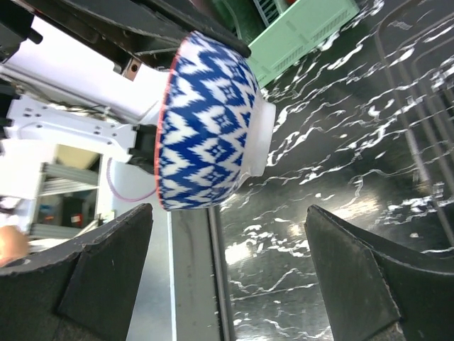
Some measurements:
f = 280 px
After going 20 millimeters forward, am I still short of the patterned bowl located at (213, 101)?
yes
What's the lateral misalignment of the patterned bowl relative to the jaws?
6 millimeters to the left to line up with the patterned bowl.
